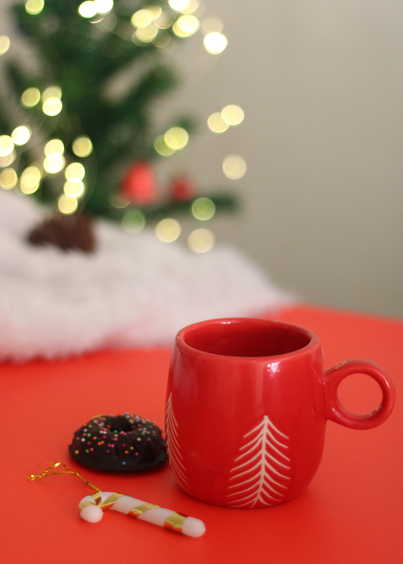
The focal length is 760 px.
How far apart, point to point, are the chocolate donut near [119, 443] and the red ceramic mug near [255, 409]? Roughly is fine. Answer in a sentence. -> A straight line from the chocolate donut near [119, 443] to the red ceramic mug near [255, 409] would be 93 millimetres long.
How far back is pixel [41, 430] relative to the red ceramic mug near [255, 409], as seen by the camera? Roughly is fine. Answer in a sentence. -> The additional distance from the camera to pixel [41, 430], beyond the red ceramic mug near [255, 409], is 110 millimetres.
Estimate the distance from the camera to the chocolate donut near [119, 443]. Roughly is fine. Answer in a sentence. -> The camera depth at the chocolate donut near [119, 443] is 439 millimetres.
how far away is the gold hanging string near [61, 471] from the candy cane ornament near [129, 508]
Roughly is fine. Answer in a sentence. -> The candy cane ornament near [129, 508] and the gold hanging string near [61, 471] are 58 millimetres apart.
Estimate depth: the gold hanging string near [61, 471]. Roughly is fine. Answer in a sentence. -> The gold hanging string near [61, 471] appears at a camera distance of 437 millimetres.
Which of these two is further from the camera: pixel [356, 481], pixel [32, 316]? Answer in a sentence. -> Comparing how far pixel [356, 481] and pixel [32, 316] are from the camera, the farther is pixel [32, 316].
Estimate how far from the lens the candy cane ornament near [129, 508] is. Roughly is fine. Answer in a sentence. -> From where the picture was taken, the candy cane ornament near [129, 508] is about 399 millimetres away.
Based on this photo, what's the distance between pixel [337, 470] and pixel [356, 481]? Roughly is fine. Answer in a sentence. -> The straight-line distance between pixel [337, 470] and pixel [356, 481] is 14 millimetres.
